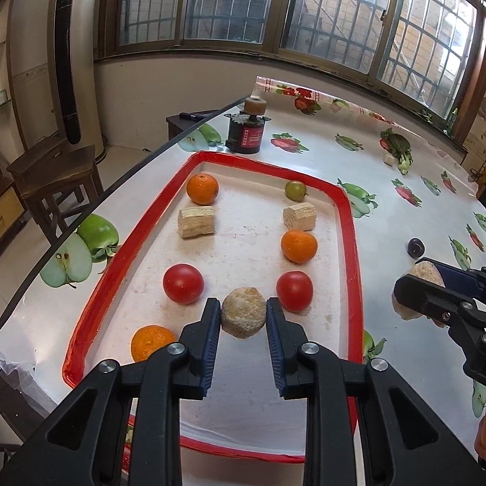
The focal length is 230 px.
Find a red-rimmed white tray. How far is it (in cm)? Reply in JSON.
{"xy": [242, 419], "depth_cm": 12.9}
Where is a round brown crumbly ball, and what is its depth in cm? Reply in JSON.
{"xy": [244, 306], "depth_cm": 11.3}
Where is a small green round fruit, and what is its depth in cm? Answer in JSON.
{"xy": [295, 189], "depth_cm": 27.7}
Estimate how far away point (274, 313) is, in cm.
10.6
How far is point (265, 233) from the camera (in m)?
0.245
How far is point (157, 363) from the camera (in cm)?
7.0
